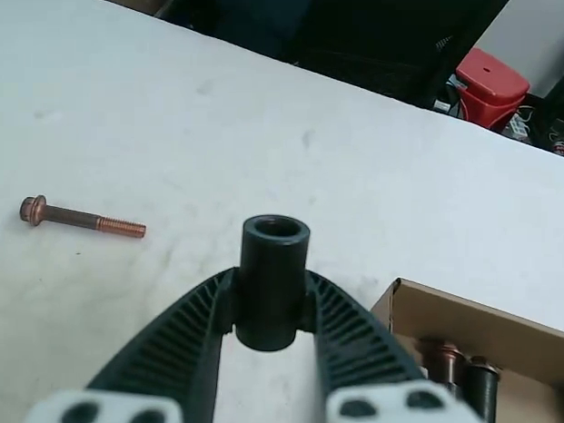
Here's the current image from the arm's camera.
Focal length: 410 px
> depth of the black sleeve near (274, 280)
[centimetres]
12.0 centimetres.
> Which of pixel (152, 269) and pixel (340, 375) is the camera farther from?
Pixel (152, 269).
> What's the depth of pixel (192, 201) in this frame, in centimetres?
30.9 centimetres.
> How far is the black sleeve near (274, 280) from pixel (152, 269), in centimetres?
16.7 centimetres.
> What's the depth of pixel (359, 265) in this frame, in centimetres?
30.2 centimetres.
> Out of pixel (463, 63) and pixel (272, 49), which one is the farther away?
Pixel (463, 63).
> Please compute the straight-line distance between pixel (192, 201) and pixel (359, 265). [centimetres]
13.3 centimetres.
> Find the depth of pixel (72, 300). [centimetres]
24.1 centimetres.
